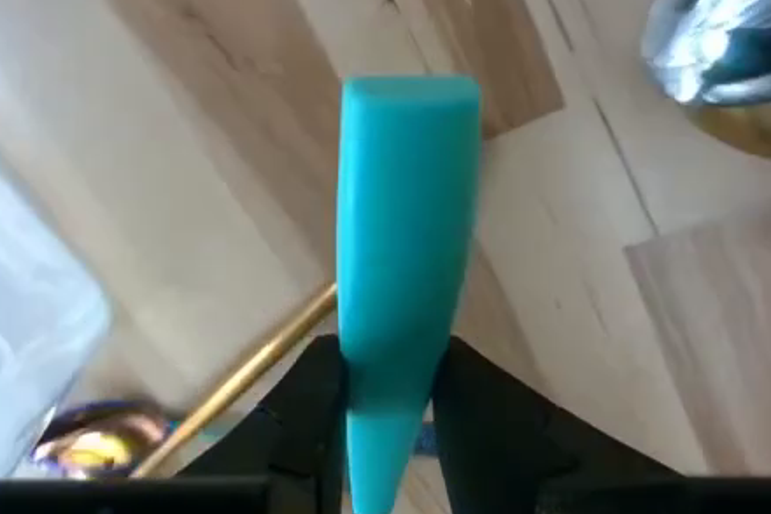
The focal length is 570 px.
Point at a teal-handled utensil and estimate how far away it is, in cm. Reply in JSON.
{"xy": [410, 116], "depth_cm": 6.9}
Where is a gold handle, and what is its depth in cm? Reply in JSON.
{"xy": [316, 309], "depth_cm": 18.2}
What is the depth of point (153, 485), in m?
0.04
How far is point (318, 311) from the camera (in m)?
0.18
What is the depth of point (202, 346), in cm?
20.3
